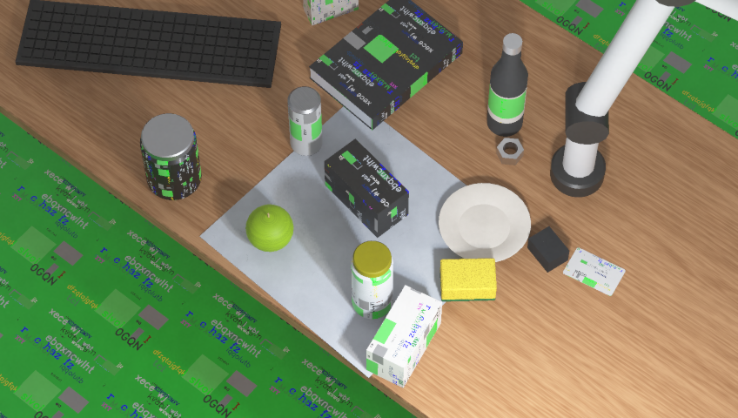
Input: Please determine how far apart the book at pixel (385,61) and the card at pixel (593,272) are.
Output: It's about 0.50m.
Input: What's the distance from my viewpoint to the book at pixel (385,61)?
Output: The camera is 3.40m from the book at pixel (385,61).
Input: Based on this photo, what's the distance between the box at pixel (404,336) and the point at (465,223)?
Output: 0.27m
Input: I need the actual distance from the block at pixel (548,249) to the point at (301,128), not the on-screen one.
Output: About 0.44m.
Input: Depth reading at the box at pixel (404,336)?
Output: Roughly 3.09m.
